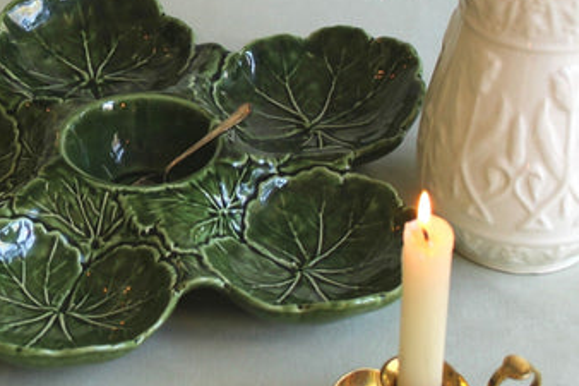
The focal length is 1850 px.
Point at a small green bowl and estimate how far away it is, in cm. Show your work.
Pixel: (136, 139)
Edge pixels: (59, 144), (216, 144)
Apparent size = 216 - 59 = 157 px
True size: about 10.1 cm
Distance from the camera = focal length * true size / apparent size = 1850 * 10.1 / 157 = 119.0 cm
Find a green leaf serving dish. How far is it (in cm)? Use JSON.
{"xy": [108, 158], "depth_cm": 118.6}
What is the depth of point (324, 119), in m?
1.236
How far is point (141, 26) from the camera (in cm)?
132.4
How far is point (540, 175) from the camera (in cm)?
108.3
